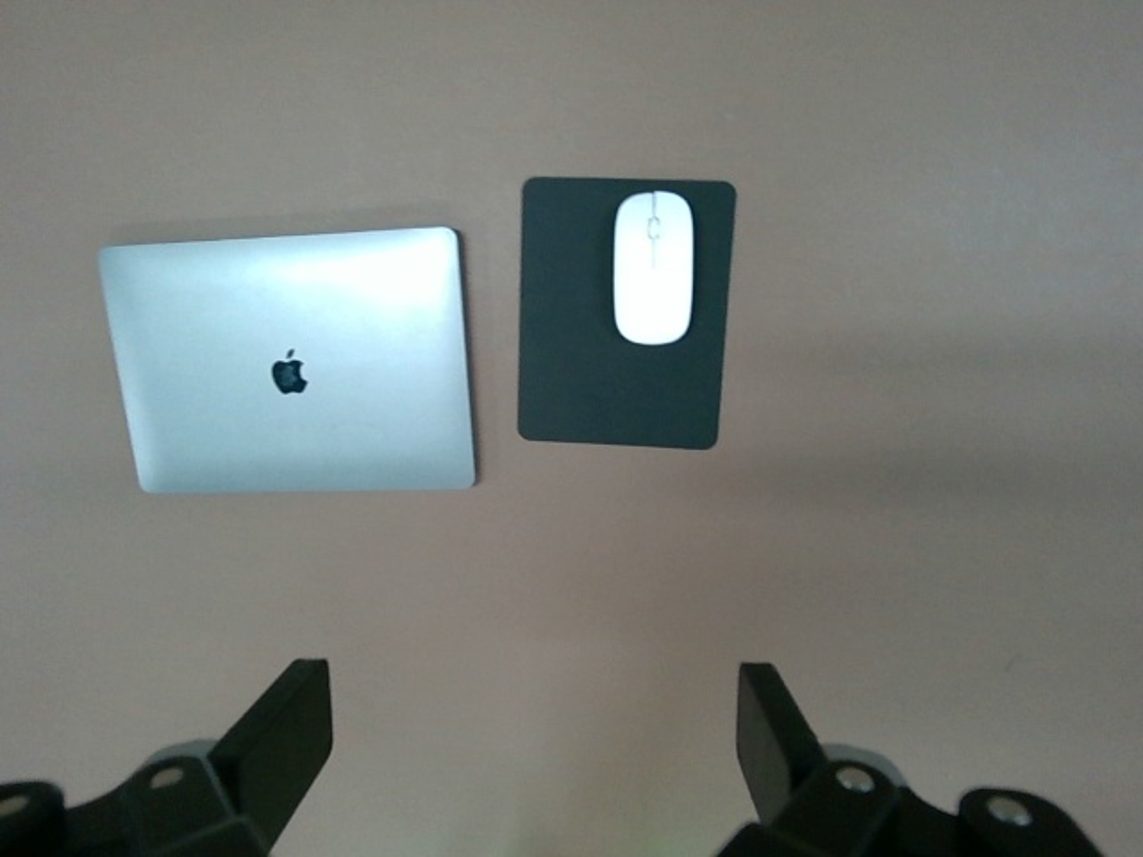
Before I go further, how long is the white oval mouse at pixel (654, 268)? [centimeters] 11 cm
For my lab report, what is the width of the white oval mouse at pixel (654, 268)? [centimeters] 6 cm
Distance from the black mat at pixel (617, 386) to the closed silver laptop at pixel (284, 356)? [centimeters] 28 cm
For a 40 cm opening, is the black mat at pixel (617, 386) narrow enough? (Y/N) Y
